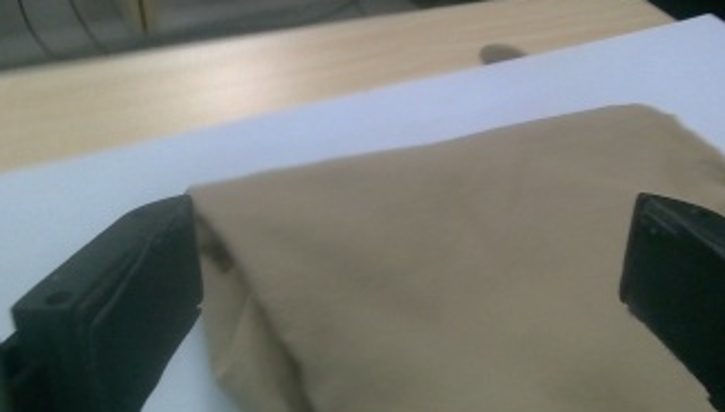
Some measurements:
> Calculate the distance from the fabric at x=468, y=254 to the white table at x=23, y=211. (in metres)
0.190 metres
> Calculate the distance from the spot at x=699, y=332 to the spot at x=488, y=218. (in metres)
0.145 metres
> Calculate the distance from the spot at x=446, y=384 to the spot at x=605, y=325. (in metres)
0.075 metres
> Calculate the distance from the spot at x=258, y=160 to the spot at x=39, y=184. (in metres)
0.098 metres
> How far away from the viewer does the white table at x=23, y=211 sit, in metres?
About 0.204 metres.
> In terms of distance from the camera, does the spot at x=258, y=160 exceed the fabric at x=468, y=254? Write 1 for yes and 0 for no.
1
